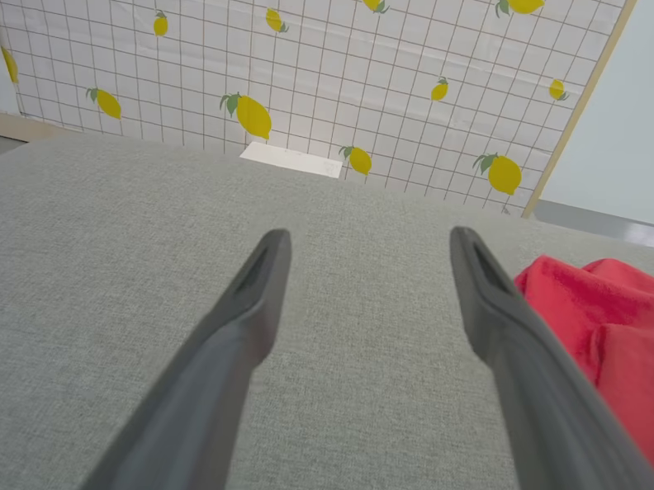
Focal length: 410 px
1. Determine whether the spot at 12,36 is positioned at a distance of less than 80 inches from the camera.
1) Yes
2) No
1) Yes
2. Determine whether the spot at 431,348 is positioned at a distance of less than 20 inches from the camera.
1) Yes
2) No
1) Yes
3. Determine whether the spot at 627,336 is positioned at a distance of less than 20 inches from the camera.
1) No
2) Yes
2) Yes
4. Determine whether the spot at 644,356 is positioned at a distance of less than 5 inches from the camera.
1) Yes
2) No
2) No
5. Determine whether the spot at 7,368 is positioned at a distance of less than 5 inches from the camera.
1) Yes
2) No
2) No
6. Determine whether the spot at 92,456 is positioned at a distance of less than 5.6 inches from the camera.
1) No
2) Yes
1) No
